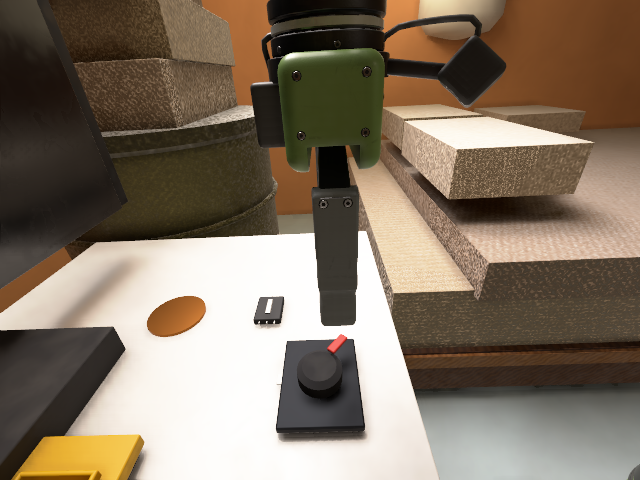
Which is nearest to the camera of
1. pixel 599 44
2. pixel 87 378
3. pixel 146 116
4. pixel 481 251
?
pixel 87 378

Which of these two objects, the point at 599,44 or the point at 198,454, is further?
the point at 599,44

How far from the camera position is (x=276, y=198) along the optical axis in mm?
2573

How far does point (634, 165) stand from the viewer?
4.793 ft

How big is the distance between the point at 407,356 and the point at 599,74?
2.602m

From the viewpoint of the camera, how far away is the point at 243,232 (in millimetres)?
783

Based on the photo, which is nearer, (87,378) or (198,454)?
(198,454)

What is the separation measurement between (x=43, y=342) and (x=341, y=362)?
1.085ft

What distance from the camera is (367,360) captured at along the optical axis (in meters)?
0.328

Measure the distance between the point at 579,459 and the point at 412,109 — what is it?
1763 mm

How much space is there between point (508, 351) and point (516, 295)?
0.261m

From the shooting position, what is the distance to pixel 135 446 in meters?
0.244

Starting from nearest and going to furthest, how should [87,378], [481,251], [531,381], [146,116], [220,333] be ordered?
[87,378] < [220,333] < [146,116] < [481,251] < [531,381]

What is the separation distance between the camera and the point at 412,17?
1.939 meters

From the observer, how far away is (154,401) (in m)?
0.298

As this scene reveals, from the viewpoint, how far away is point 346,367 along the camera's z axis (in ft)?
1.009

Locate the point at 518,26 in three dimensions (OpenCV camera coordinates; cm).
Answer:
(134.4, -144.6, 196.3)

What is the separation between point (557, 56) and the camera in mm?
2048

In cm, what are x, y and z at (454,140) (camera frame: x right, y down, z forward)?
(44.7, -33.1, 96.4)

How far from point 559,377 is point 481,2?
2.026m

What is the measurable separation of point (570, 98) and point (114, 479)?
309.0 cm

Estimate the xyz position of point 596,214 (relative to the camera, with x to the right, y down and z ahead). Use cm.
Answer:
(96.8, -8.9, 101.5)

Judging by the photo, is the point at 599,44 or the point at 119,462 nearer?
the point at 119,462
